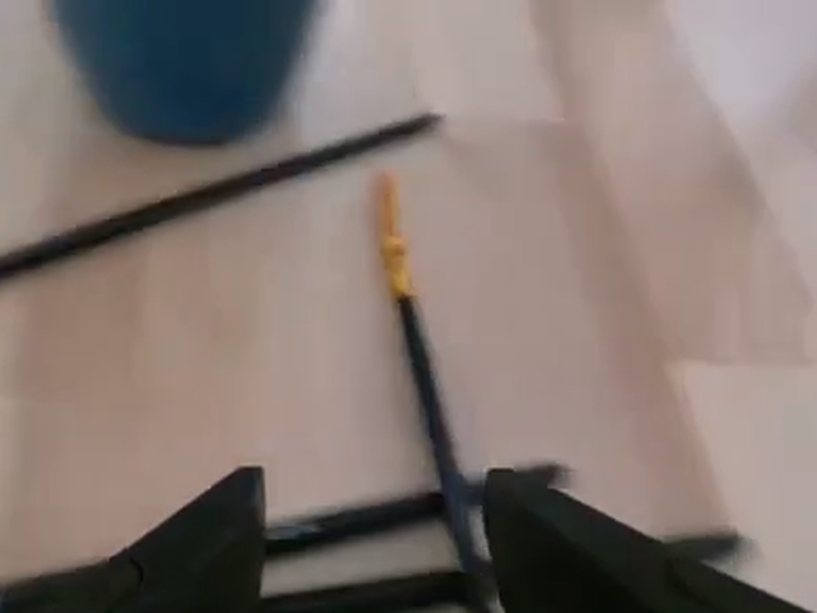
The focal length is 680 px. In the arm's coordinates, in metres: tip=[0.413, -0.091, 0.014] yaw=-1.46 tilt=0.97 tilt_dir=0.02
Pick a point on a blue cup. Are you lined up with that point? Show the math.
Blue cup: at (186, 66)
Where the gripper would land, going straight down: (362, 542)
Offset right in the image: about -0.041 m
Offset up in the image: about 0.098 m
Image right, in the arm's axes = (cos(yaw), sin(yaw)) = (cos(-1.46), sin(-1.46)) = (0.111, -0.994)
Image up, in the arm's axes = (-sin(yaw), cos(yaw)) = (0.994, 0.111)
Move = offset right * image right + offset up * image up = -0.041 * (0.111, -0.994) + 0.098 * (0.994, 0.111) = (0.093, 0.052) m
Goal = tip + move = (0.413, -0.091) + (0.093, 0.052) = (0.506, -0.039) m
Length of the move = sqrt(0.093^2 + 0.052^2) = 0.107 m
Lined up (within 0.02 m)? 0.107 >= 0.02, so no
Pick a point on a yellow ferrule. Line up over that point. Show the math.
Yellow ferrule: at (399, 270)
Where the gripper would land, going straight down: (362, 542)
Offset right in the image: about 0.010 m
Offset up in the image: about 0.064 m
Image right, in the arm's axes = (cos(yaw), sin(yaw)) = (cos(-1.46), sin(-1.46)) = (0.111, -0.994)
Image up, in the arm's axes = (-sin(yaw), cos(yaw)) = (0.994, 0.111)
Move = offset right * image right + offset up * image up = 0.010 * (0.111, -0.994) + 0.064 * (0.994, 0.111) = (0.065, -0.003) m
Goal = tip + move = (0.413, -0.091) + (0.065, -0.003) = (0.478, -0.094) m
Length of the move = sqrt(0.065^2 + (-0.003)^2) = 0.065 m
Lined up to begin with (within 0.02 m)? 0.065 >= 0.02, so no
